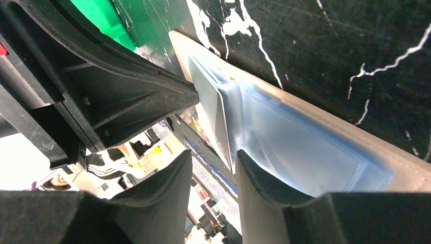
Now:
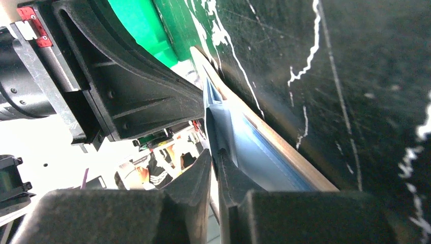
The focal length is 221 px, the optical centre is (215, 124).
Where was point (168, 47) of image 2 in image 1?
[125, 32]
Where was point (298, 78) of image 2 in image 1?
[371, 74]
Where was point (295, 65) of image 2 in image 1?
[371, 63]
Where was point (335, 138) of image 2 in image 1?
[405, 127]
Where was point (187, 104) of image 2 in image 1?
[173, 97]
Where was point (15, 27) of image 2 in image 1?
out of view
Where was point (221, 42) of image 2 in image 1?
[239, 33]
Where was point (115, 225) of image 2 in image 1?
on the gripper
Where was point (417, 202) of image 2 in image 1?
out of view
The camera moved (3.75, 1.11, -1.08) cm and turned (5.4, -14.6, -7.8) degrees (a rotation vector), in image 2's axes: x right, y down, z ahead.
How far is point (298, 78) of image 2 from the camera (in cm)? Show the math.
In image 1: (371, 74)
Lens distortion: small
Without the rotation = (371, 74) rotated by (-5.4, 14.6, 7.8) degrees = (479, 117)
Parallax in x = 479 − 298 = 181 px
Pixels from centre = 479 − 215 = 264 px
Depth = (focal length × move right − pixels from centre × move ahead) ÷ parallax = (221 × 3.75 − 264 × (-1.08)) ÷ 181 = (828.75 − (-285.12)) ÷ 181 = 1113.87 ÷ 181 = 6.2 cm
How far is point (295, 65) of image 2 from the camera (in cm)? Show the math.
In image 1: (371, 63)
Lens distortion: small
Without the rotation = (371, 63) rotated by (-5.4, 14.6, 7.8) degrees = (480, 103)
Parallax in x = 480 − 295 = 185 px
Pixels from centre = 480 − 215 = 265 px
Depth = (focal length × move right − pixels from centre × move ahead) ÷ parallax = (221 × 3.75 − 265 × (-1.08)) ÷ 185 = (828.75 − (-286.2)) ÷ 185 = 1114.95 ÷ 185 = 6.0 cm
